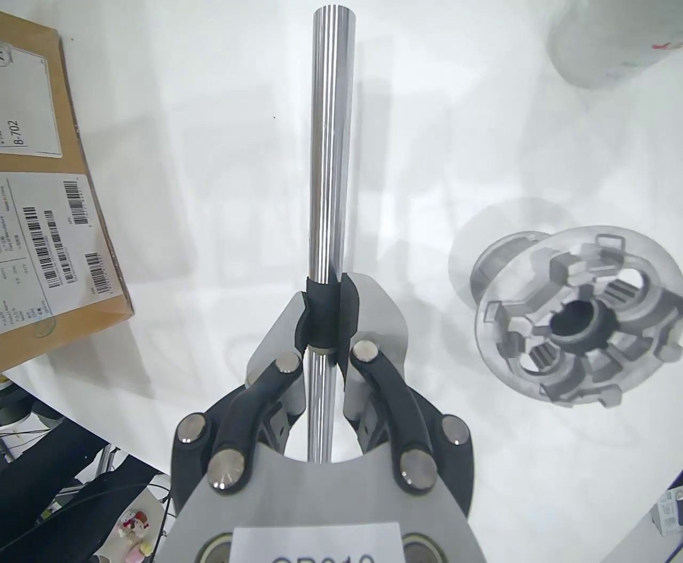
**How far from pixel x=378, y=212 is the grey toothed metal hub located at x=575, y=321, in millimetres? Just the number.**
91

**Depth order question: does the grey toothed metal hub located at x=575, y=321 come after pixel x=256, y=259 going away from the camera? (Y/N)**
N

**Between pixel x=113, y=413 and pixel x=578, y=502, which is at greater depth?**
pixel x=113, y=413

**Give the depth of pixel x=109, y=168 relative to the camera. Measure in millimetres. Just the number.**
192

**What's the distance to pixel x=378, y=212 from the camera position, in millimetres? Just the number.**
134

**what is distance between pixel x=256, y=259 and pixel x=267, y=257
Measure in millimetres. Just the number.**
8

